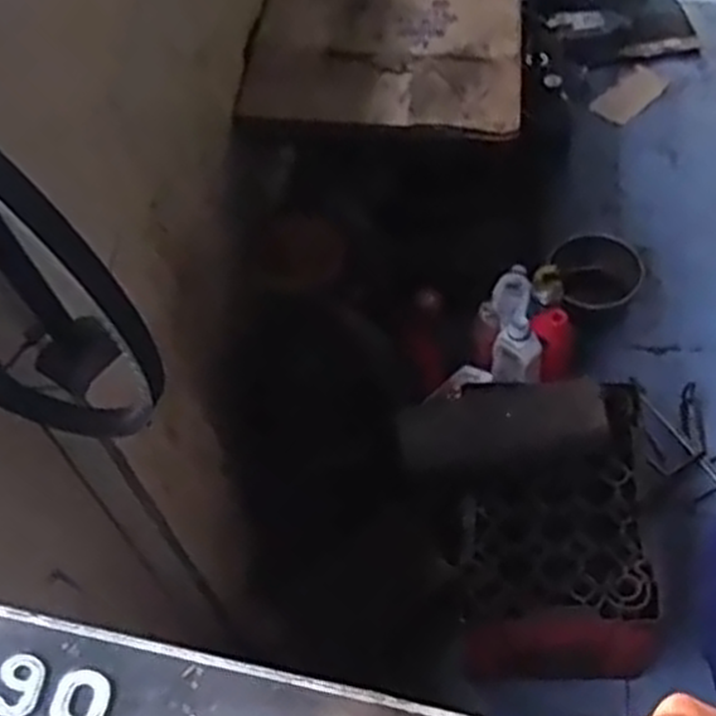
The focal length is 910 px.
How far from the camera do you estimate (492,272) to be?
2224 millimetres

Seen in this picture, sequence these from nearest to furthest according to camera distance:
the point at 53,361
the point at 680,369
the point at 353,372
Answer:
the point at 53,361
the point at 353,372
the point at 680,369

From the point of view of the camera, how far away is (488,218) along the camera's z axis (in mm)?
2218

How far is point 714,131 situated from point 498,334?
104.8 cm

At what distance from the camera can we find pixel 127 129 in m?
1.29

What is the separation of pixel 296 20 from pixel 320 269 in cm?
62.1

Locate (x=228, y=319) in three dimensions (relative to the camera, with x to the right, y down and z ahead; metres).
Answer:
(-0.185, -0.048, 1.439)

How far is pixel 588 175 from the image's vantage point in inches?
90.04

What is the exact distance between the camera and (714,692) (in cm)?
137.0

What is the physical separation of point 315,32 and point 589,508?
1028 mm

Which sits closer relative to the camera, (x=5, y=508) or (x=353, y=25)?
(x=5, y=508)

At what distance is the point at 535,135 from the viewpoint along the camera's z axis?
225.0cm

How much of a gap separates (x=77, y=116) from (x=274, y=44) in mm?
766

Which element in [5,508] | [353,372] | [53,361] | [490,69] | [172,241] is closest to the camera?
[53,361]

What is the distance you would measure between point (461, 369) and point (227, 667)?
1553 millimetres

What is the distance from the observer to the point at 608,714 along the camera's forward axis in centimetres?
143.2

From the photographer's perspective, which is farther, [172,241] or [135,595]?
[172,241]

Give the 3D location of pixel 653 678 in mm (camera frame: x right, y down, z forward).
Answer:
(518, 561, 1470)

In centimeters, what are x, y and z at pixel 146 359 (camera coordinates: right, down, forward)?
(-14.4, 0.6, 67.6)

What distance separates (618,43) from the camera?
2.64 m

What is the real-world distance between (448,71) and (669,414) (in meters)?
0.79

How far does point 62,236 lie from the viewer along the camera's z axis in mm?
604
